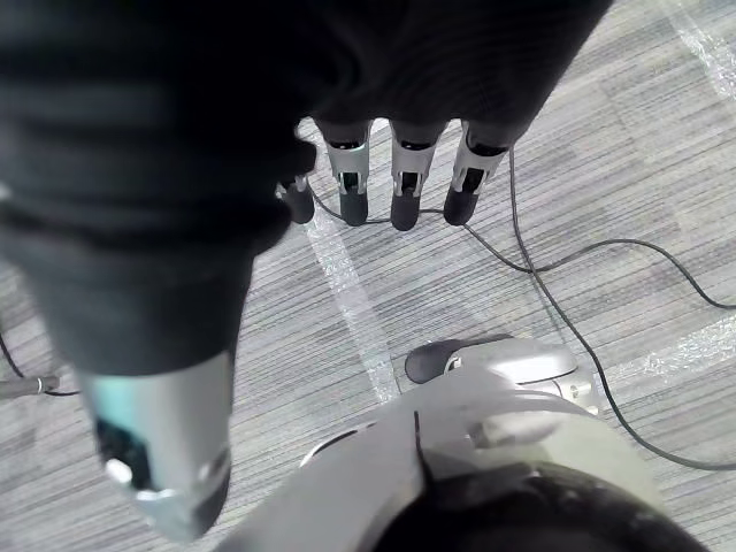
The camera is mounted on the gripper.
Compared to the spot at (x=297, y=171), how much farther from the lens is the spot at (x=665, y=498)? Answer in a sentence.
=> The spot at (x=665, y=498) is 464 mm farther back.
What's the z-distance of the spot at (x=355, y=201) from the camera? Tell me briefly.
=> Looks like 174 mm.
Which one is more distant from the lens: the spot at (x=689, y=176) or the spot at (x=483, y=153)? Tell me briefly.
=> Probably the spot at (x=689, y=176).
